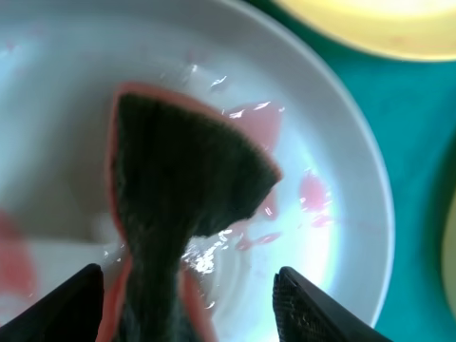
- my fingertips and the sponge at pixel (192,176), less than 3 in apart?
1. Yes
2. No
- 1
